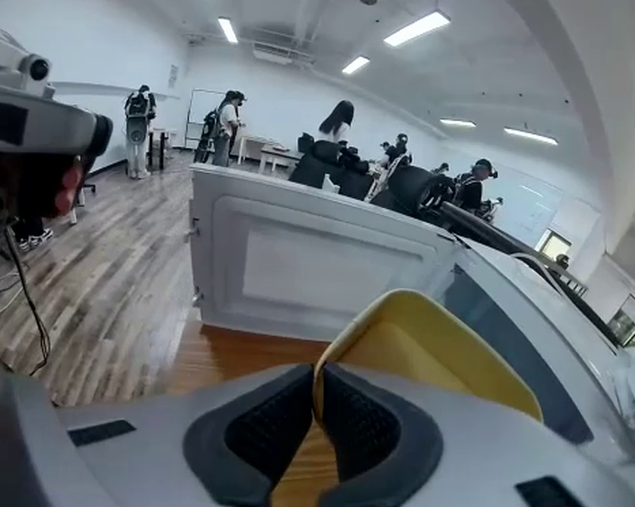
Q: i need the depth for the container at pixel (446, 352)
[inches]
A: Approx. 5.1 in.
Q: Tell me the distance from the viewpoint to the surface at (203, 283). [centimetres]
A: Approx. 26.6 cm.
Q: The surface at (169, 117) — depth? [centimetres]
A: Approx. 385.5 cm.
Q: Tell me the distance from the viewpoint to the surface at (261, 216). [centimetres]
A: Approx. 23.0 cm.
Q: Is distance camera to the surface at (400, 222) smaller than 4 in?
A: Nope.
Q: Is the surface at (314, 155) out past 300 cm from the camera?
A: Nope.
